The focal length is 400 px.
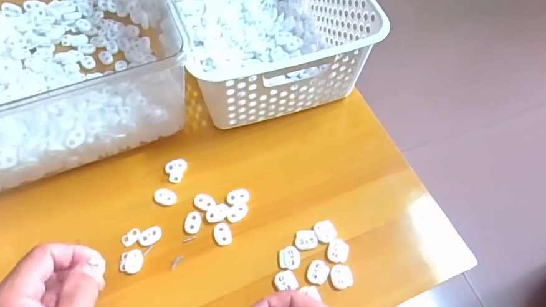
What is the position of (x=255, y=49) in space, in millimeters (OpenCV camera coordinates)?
(-22, -132, 511)

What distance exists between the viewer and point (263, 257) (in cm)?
39.8

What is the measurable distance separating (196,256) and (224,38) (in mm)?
275

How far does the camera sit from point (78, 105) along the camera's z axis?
0.456 metres

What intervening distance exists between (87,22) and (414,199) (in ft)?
1.549

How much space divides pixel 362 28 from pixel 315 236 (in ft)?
0.765

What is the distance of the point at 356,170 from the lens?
18.97 inches

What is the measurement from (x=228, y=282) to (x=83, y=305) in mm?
133

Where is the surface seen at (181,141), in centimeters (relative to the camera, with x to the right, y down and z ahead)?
(-10.6, -1.3, 46.6)

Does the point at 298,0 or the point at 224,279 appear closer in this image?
the point at 224,279

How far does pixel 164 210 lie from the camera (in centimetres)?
41.8

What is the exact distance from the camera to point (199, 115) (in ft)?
1.569

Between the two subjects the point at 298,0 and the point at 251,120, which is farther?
the point at 298,0

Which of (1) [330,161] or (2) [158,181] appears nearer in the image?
(2) [158,181]

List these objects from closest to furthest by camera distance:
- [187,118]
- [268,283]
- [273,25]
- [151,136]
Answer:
[268,283] → [151,136] → [187,118] → [273,25]

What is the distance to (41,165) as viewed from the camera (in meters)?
0.395

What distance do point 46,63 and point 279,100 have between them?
0.997 ft

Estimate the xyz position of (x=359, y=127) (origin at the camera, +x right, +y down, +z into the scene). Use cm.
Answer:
(10.6, -3.2, 49.3)

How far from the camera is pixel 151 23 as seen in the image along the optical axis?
0.522 m

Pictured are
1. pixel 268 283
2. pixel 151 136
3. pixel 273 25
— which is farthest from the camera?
pixel 273 25

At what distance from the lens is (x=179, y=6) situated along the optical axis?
1.771 feet

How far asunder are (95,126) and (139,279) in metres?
0.160

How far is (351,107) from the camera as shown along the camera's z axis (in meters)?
0.499
